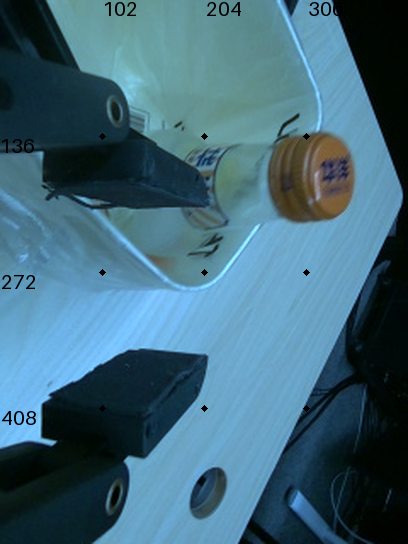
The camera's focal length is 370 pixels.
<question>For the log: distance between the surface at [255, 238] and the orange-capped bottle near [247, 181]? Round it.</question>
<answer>~11 inches</answer>
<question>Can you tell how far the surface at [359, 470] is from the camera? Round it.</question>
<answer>~63 inches</answer>
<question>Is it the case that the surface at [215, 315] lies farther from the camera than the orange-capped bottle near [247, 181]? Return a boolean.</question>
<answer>true</answer>
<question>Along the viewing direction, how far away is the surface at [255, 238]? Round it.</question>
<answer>~16 inches</answer>
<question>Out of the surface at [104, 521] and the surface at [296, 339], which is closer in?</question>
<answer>the surface at [104, 521]</answer>
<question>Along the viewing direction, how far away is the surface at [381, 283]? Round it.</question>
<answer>~71 inches</answer>
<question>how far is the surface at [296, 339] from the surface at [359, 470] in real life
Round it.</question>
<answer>~58 inches</answer>
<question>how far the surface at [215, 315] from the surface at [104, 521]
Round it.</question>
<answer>~12 inches</answer>
